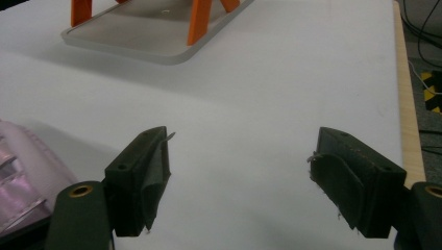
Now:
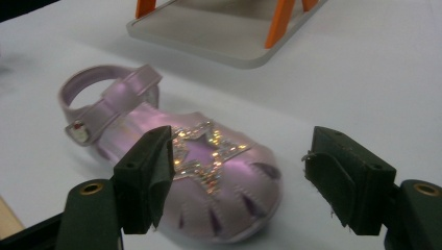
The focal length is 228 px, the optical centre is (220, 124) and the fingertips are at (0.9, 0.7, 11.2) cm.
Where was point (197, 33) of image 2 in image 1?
[129, 37]
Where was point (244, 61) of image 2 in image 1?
[168, 58]
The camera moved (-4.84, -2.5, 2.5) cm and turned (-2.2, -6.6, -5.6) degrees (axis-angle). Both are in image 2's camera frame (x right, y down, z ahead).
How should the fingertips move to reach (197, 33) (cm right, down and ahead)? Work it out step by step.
Match in image 1: (129, 37)
Lens distortion: small
Without the rotation = (129, 37) rotated by (2.2, 6.6, 5.6) degrees = (166, 23)
Shift in x = 166 - 197 = -31 px
Pixels from centre = 166 - 220 = -54 px
Depth = (focal length × move right - pixels from centre × move ahead) / shift = (228 × (-4.84) - (-54) × 2.5) / (-31) = (-1103.52 - (-135)) / (-31) = -968.52 / (-31) = 31.2 cm
Right of the camera = (x - centre x) × depth / focal length = (197 - 220) × 31.2 / 228 = -3.1 cm
Down from the camera = (y - centre y) × depth / focal length = (33 - 124) × 31.2 / 228 = -12.5 cm
From the fingertips = (right, down, depth) - fingertips = (-3.1, -12.5, 31.2) - (0.9, 0.7, 11.2) = (-4.0, -13.2, 20.0) cm
Between the fingers? no
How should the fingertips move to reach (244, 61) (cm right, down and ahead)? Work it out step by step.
Match in image 1: (168, 58)
Lens distortion: small
Without the rotation = (168, 58) rotated by (2.2, 6.6, 5.6) degrees = (202, 46)
Shift in x = 202 - 244 = -42 px
Pixels from centre = 202 - 220 = -18 px
Depth = (focal length × move right - pixels from centre × move ahead) / shift = (228 × (-4.84) - (-18) × 2.5) / (-42) = (-1103.52 - (-45)) / (-42) = -1058.52 / (-42) = 25.2 cm
Right of the camera = (x - centre x) × depth / focal length = (244 - 220) × 25.2 / 228 = 2.7 cm
Down from the camera = (y - centre y) × depth / focal length = (61 - 124) × 25.2 / 228 = -7.0 cm
From the fingertips = (right, down, depth) - fingertips = (2.7, -7.0, 25.2) - (0.9, 0.7, 11.2) = (1.8, -7.7, 14.0) cm
Between the fingers? no
